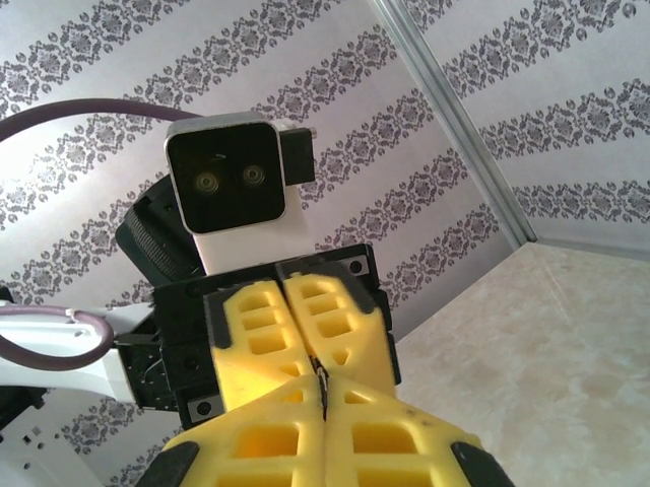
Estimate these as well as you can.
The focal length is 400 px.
> what's the gap in depth from pixel (584, 99) to pixel (476, 247)
309 millimetres.
> what's the gap in depth from pixel (328, 456) to pixel (444, 295)
765 millimetres.
> what's the gap in depth from pixel (246, 292) to pixel (566, 175)
483 millimetres.
